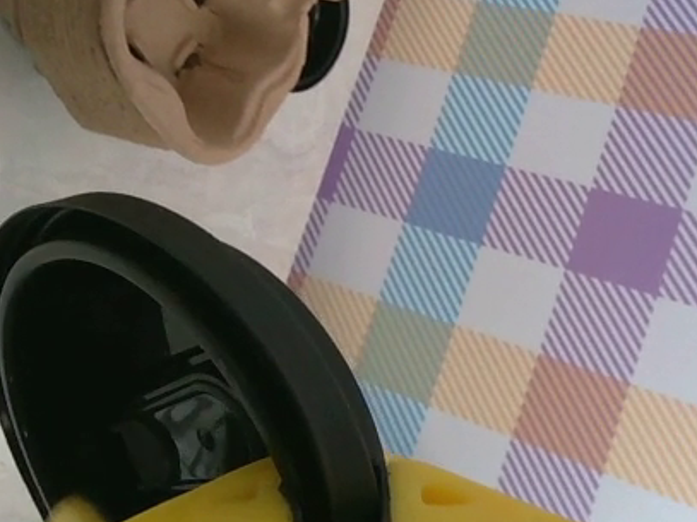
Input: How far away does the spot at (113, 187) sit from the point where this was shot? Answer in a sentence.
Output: In this image, the depth of the spot at (113, 187) is roughly 0.41 metres.
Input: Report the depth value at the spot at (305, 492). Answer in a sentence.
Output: Seen from the camera, the spot at (305, 492) lies at a depth of 0.07 metres.
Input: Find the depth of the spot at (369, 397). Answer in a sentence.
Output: The distance between the camera and the spot at (369, 397) comes out to 0.72 metres.
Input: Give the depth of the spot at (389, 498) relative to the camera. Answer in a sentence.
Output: In camera coordinates, the spot at (389, 498) has a depth of 0.08 metres.
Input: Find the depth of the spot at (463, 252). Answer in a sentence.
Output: The camera sees the spot at (463, 252) at a depth of 0.72 metres.
